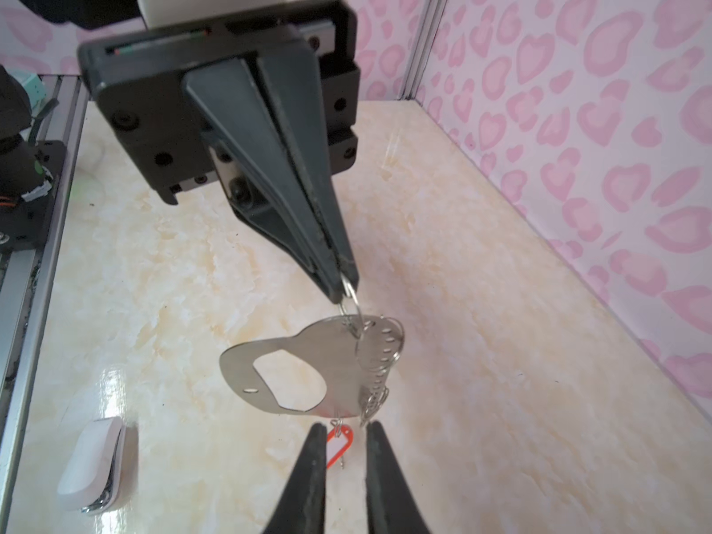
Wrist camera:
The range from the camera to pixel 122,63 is 0.091 m.
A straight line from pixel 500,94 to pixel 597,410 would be 0.542 m long.
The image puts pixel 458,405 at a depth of 0.336 m.
